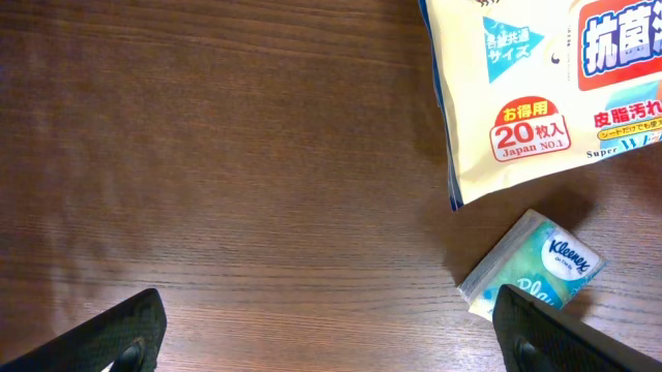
After going 20 cm forward, am I still short of the teal tissue pack seen at (539, 259)?
No
How far do the fingertips need to slide left or right to match up with the teal tissue pack seen at (539, 259) (cm)? A rough figure will do. Count right as positive.
+13
